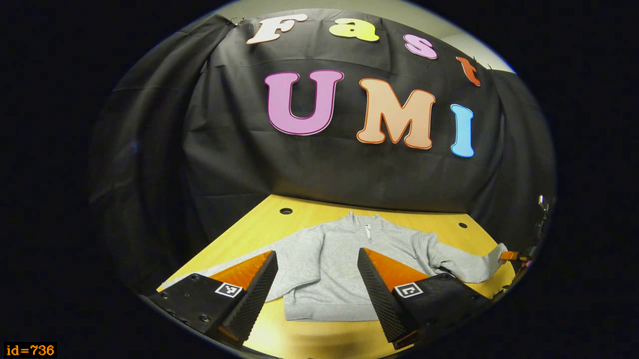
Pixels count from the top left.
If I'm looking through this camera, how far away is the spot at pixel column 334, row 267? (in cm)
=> 35.2 centimetres
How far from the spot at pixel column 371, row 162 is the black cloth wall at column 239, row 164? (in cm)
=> 56.7 centimetres
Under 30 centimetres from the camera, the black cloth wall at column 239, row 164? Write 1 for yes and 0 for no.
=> 0
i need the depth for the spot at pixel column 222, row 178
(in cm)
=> 64.7 centimetres
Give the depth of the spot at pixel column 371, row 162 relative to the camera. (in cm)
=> 59.1 centimetres
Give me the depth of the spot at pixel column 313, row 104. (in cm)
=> 53.9 centimetres
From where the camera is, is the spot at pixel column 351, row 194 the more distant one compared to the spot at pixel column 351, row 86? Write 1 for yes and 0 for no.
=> 1
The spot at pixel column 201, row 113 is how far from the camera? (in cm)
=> 52.0 centimetres
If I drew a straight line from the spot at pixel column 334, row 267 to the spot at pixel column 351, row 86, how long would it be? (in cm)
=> 67.1 centimetres
